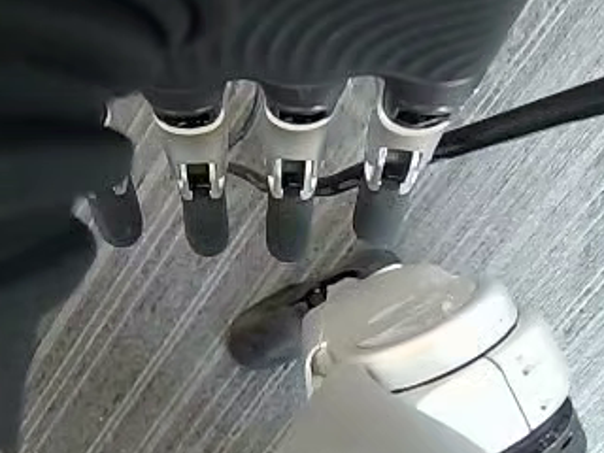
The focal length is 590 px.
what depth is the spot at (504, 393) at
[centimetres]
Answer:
23 centimetres
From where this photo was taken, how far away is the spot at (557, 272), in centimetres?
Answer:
61 centimetres
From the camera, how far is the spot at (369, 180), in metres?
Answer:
0.19 metres
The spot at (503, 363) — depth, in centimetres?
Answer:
23 centimetres
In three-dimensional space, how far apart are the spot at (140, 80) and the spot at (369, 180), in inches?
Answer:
5 inches
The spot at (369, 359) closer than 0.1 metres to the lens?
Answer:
nope
